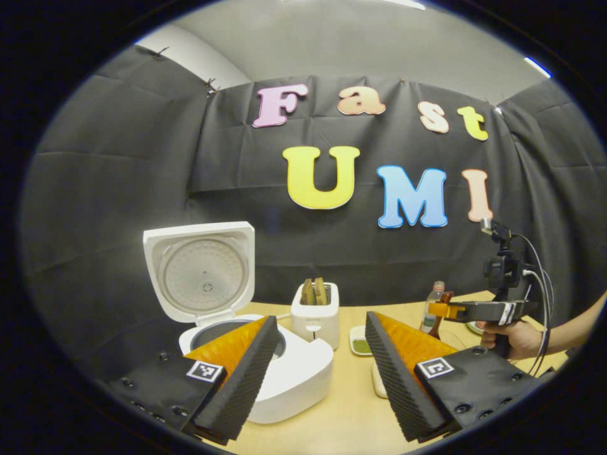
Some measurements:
Measured from the camera, the surface at (163,233) is 31.3 cm away.
Seen from the camera, the toaster at pixel (316,313) lies at a depth of 49.1 cm.
The z-distance from the camera to the rice cooker at pixel (291,373) is 23.7 cm.
The camera sees the surface at (214,117) at a depth of 93.5 cm.
Relative to the camera, the surface at (379,84) sits at a depth of 80.5 cm.
